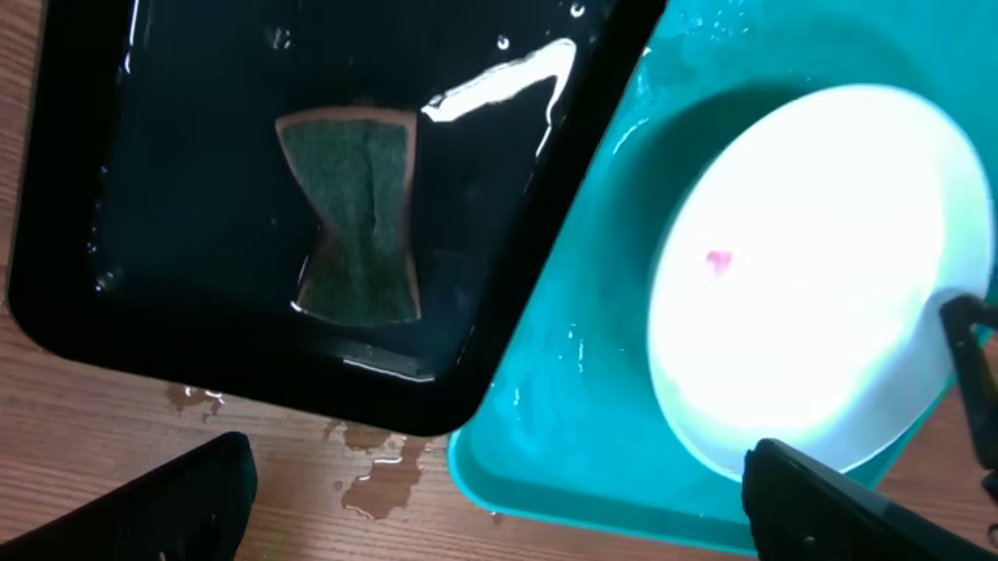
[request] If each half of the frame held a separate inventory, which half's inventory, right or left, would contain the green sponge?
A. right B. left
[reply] B.
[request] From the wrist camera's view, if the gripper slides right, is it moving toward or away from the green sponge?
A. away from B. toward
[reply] A.
